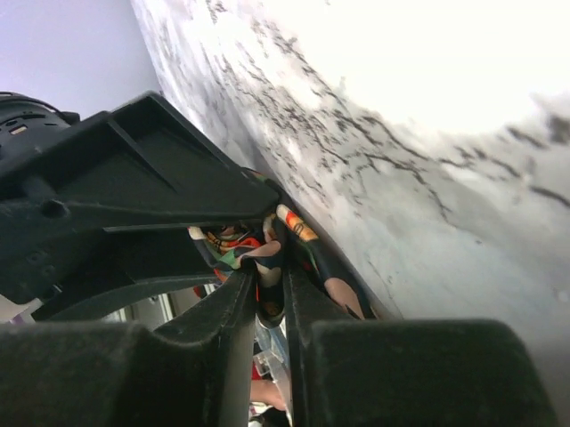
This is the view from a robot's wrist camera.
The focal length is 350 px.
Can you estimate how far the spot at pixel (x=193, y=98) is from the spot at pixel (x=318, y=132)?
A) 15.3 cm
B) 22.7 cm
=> B
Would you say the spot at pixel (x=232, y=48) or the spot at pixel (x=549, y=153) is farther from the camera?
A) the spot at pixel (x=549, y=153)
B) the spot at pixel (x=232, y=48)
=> B
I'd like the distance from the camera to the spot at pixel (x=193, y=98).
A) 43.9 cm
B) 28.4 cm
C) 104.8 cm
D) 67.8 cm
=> B
